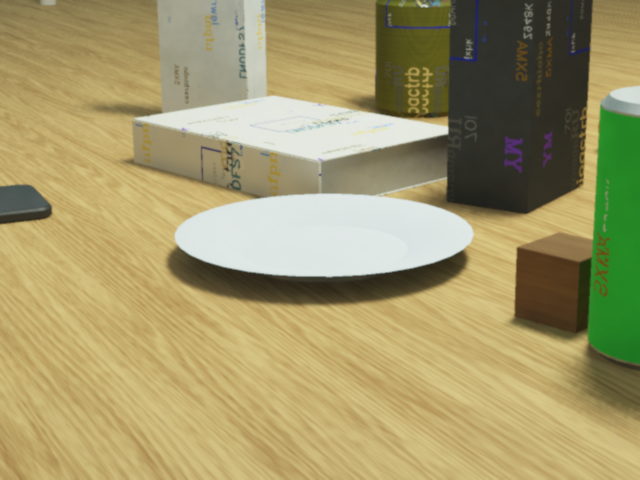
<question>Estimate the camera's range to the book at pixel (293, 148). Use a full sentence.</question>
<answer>The picture puts the book at pixel (293, 148) at a depth of 87.1cm.</answer>
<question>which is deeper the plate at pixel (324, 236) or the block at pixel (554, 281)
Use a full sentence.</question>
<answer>In terms of distance to the camera, between the plate at pixel (324, 236) and the block at pixel (554, 281) the larger belongs to the plate.</answer>
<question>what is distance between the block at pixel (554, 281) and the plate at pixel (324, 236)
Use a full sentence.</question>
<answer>The straight-line distance between the block at pixel (554, 281) and the plate at pixel (324, 236) is 19.2cm.</answer>
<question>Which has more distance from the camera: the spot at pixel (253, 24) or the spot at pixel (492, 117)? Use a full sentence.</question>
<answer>Of the spot at pixel (492, 117) and the spot at pixel (253, 24), the one farther from the camera is the spot at pixel (253, 24).</answer>
